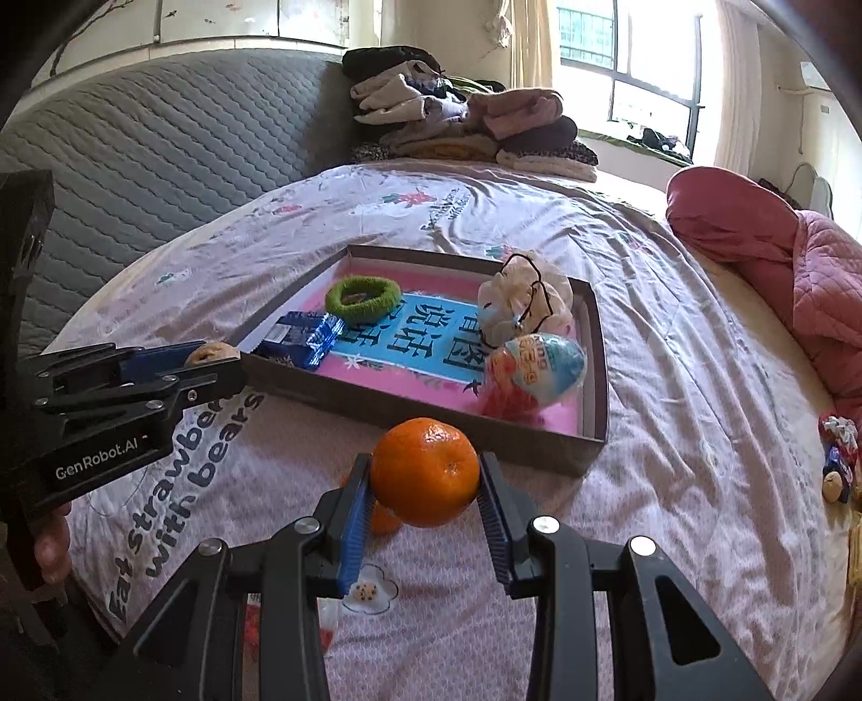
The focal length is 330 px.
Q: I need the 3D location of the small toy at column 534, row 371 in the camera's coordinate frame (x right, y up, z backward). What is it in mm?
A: (63, 4, -190)
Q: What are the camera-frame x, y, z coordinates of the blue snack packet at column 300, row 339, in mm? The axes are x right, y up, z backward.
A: (-102, 30, -250)
